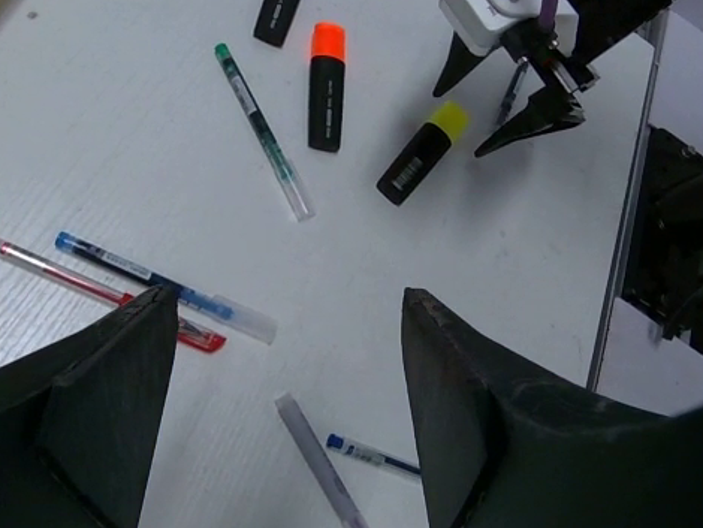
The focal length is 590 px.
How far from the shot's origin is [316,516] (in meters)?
0.353

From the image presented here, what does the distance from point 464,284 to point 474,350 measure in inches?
13.89

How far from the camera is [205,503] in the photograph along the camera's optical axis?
329 millimetres

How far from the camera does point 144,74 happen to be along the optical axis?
1.270 ft

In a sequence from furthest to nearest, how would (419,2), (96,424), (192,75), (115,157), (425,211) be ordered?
(419,2), (425,211), (192,75), (115,157), (96,424)

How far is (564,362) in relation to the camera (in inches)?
18.41

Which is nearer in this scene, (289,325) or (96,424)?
(96,424)

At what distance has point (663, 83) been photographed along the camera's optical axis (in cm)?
63.2

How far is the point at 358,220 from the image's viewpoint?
16.74 inches

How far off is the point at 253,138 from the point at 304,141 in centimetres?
3.9

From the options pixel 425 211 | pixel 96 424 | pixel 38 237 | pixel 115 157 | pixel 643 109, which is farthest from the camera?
pixel 643 109

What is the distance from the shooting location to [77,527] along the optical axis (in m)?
0.087

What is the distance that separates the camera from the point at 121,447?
0.349ft

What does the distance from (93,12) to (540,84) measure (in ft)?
1.292

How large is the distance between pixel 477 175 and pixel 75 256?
0.314 m

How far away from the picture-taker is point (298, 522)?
34.7 centimetres

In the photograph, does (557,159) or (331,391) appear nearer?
(331,391)

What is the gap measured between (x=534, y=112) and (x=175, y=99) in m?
0.237

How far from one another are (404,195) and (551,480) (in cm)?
38.7

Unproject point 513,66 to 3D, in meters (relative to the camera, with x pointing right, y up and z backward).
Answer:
(0.150, 0.184, -0.547)

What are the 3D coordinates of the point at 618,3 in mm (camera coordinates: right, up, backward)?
(153, 150, -340)

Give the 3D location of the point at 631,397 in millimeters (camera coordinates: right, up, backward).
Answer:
(221, -105, -484)

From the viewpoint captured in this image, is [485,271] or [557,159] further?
[557,159]
